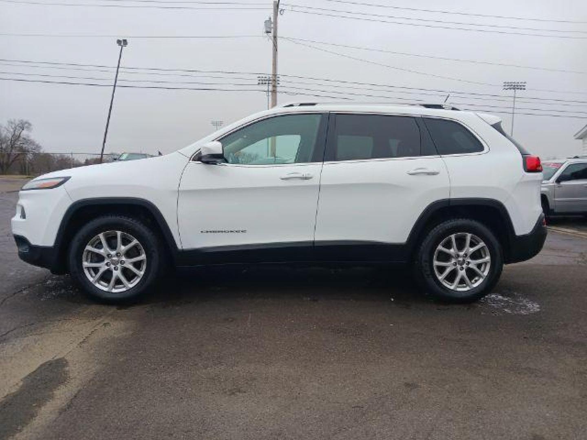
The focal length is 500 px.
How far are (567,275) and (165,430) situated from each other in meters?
5.48

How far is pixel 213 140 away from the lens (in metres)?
4.65

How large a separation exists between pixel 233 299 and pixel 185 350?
1222 mm

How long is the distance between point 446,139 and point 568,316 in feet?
6.49

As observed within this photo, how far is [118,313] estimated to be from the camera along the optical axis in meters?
4.53

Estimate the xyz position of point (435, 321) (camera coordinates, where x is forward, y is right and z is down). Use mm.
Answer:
(4383, 1246, 889)

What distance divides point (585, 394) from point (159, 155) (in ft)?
12.9

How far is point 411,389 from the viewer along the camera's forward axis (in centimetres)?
313

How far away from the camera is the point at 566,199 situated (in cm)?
1266

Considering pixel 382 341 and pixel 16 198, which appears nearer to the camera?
pixel 382 341

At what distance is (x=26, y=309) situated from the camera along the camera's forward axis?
15.2 ft

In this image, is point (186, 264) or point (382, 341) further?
point (186, 264)

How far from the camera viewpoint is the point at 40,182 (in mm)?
4664

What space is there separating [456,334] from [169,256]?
2.66m

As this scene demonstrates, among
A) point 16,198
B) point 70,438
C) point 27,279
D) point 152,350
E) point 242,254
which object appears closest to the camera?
point 70,438

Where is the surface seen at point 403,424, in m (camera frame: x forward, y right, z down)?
(2.73, 0.60, 1.12)

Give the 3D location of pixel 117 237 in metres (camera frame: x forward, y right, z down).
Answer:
(4.62, -1.63, 0.16)

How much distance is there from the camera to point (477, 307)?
4.79 meters

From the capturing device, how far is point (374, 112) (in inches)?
193

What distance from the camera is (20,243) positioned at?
4695mm

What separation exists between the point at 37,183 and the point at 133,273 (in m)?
1.23

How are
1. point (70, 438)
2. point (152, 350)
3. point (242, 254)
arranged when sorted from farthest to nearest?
point (242, 254) > point (152, 350) > point (70, 438)

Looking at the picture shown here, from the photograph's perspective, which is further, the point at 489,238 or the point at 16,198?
the point at 16,198
